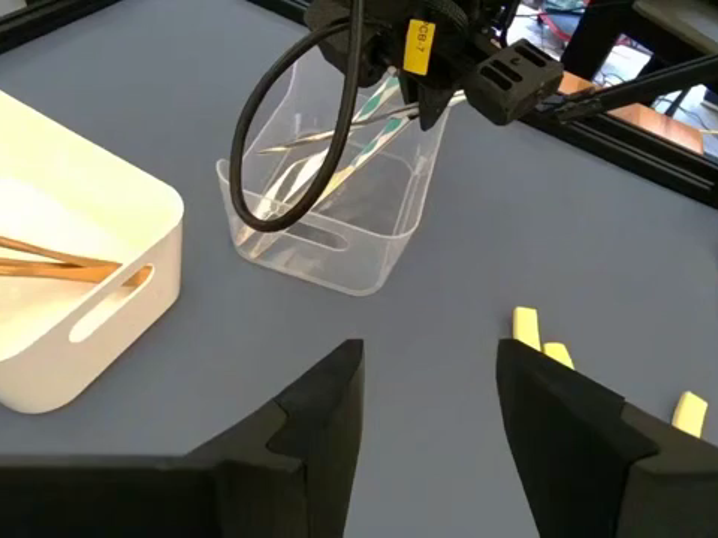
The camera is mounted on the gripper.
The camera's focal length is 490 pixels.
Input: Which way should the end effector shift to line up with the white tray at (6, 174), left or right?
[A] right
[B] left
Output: B
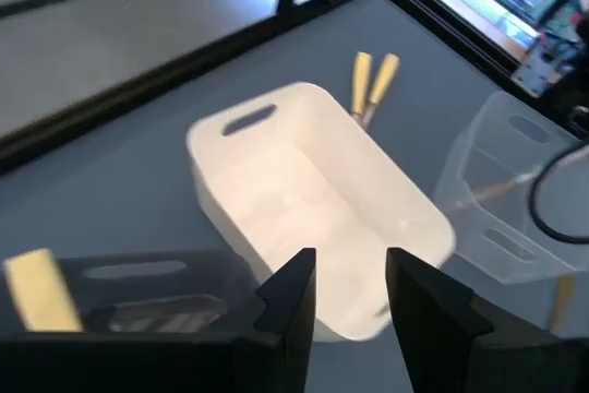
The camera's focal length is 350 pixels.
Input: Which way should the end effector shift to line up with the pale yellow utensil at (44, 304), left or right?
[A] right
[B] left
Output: B
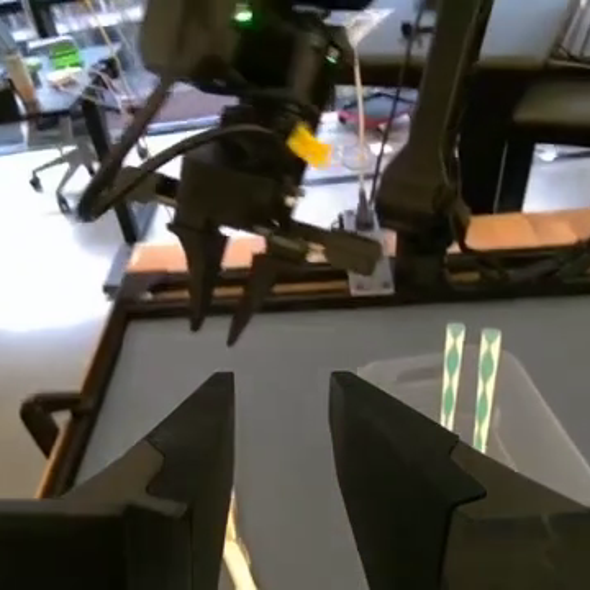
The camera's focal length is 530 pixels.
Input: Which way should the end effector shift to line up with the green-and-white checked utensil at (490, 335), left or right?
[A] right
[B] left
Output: A
